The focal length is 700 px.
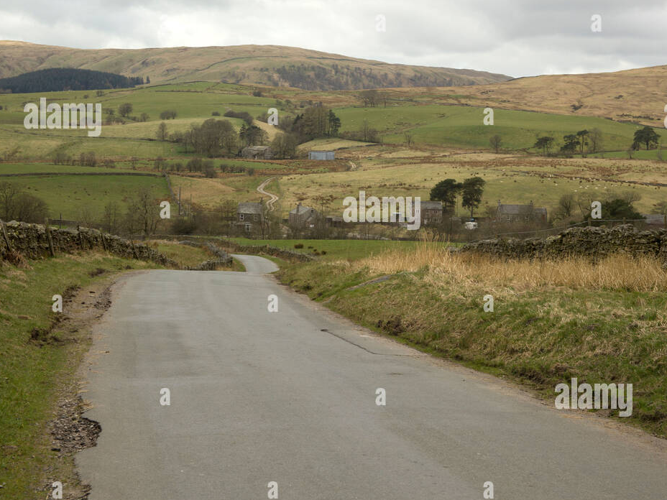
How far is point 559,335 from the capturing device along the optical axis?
38.5 ft

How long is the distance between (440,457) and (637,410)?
129 inches

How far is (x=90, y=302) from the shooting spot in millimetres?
21781

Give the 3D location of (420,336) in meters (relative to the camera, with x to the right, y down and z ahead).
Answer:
(1.90, 1.90, 15.21)

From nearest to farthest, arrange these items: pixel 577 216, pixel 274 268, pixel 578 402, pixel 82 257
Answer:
pixel 578 402, pixel 82 257, pixel 274 268, pixel 577 216

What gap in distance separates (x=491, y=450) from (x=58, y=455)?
4540mm

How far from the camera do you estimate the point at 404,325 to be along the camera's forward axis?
16.3m

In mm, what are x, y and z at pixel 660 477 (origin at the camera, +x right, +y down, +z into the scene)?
(3054, 2129, 6344)

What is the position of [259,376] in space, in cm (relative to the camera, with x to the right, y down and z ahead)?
(-117, 202, 1129)

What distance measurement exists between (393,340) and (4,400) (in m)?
8.43

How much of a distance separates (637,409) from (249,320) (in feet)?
38.2

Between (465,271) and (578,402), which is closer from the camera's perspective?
(578,402)

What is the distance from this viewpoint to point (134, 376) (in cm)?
1144

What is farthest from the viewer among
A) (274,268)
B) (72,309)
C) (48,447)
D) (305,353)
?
(274,268)

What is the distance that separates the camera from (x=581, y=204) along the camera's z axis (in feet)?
247

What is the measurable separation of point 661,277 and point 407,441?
11156 mm

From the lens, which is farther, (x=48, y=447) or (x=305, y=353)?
(x=305, y=353)

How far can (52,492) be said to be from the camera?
636 cm

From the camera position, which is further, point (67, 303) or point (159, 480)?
point (67, 303)

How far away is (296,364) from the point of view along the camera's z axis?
1232cm

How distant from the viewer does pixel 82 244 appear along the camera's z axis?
3615 cm

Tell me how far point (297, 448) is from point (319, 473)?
2.83 ft

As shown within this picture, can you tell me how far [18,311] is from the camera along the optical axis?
15.9 m
